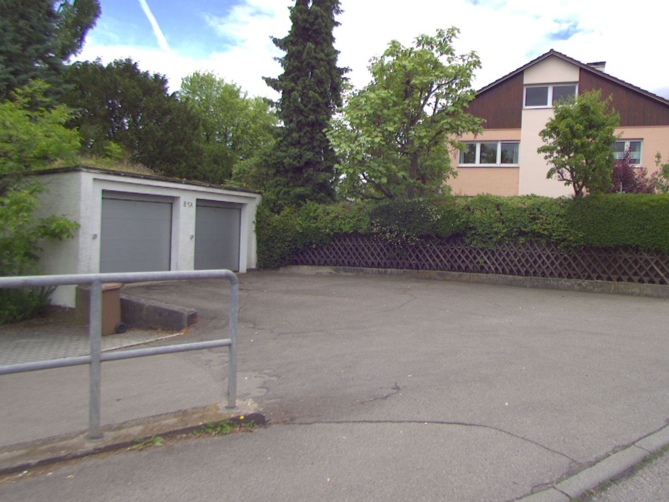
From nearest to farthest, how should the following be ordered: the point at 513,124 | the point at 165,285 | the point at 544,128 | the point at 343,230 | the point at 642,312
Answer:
1. the point at 642,312
2. the point at 544,128
3. the point at 165,285
4. the point at 343,230
5. the point at 513,124

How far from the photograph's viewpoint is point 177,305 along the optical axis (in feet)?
32.5

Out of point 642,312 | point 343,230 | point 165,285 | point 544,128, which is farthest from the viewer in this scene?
point 343,230

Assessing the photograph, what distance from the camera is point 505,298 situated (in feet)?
34.8

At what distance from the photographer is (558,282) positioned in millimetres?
11918

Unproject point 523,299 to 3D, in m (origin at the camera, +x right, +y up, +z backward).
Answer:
(4.02, -0.98, -10.48)

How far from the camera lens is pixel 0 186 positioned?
1037cm

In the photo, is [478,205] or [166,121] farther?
[166,121]

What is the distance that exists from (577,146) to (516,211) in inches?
82.5

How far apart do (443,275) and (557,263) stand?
300 centimetres

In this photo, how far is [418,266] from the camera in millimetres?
14313

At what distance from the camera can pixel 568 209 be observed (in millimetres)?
11580

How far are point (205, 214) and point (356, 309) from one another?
6826 mm

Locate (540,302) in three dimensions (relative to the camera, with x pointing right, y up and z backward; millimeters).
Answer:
(4250, -1026, -10193)

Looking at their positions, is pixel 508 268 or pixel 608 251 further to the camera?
pixel 508 268

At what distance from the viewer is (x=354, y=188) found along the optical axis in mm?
19776

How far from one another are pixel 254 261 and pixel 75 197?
6377mm

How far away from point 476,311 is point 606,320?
223 centimetres

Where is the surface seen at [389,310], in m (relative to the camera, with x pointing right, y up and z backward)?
(1.06, -1.10, -9.62)

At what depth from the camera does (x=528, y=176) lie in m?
22.8

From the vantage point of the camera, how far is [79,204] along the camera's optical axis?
428 inches

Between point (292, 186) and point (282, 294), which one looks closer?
point (282, 294)

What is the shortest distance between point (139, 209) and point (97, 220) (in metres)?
1.42
